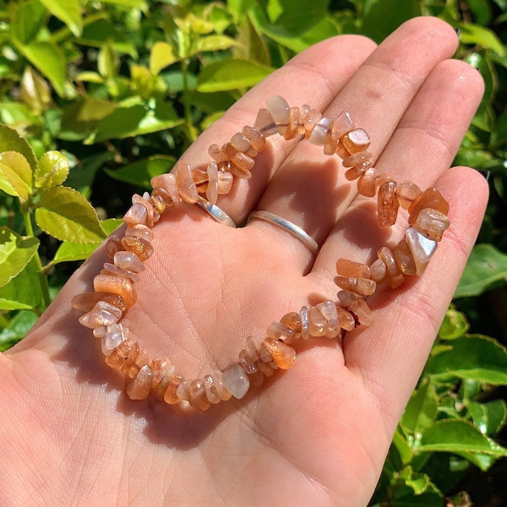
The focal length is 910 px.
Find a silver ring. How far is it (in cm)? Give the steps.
Position in the image: (287, 228)
Edges: (253, 211), (318, 245)
Span in the image = sqrt((318 - 253)^2 + (245 - 211)^2) = 73 px
Actual span: about 2.0 cm
Depth = focal length * actual span / span in the image = 910 * 2.0 / 73 = 24.9 cm
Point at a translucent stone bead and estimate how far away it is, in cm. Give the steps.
Position in the image: (95, 298)
Edges: (70, 302), (123, 301)
Span in the image = sqrt((123 - 70)^2 + (302 - 301)^2) = 53 px
Actual span: about 1.4 cm
Depth = focal length * actual span / span in the image = 910 * 1.4 / 53 = 24.0 cm
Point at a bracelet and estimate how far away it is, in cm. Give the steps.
Position in the image: (292, 322)
Edges: (102, 345), (432, 188)
Span in the image = sqrt((432 - 102)^2 + (345 - 188)^2) = 365 px
Actual span: about 9.5 cm
Depth = focal length * actual span / span in the image = 910 * 9.5 / 365 = 23.7 cm
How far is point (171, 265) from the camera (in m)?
0.241
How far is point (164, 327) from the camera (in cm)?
23.5
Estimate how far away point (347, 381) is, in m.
0.221
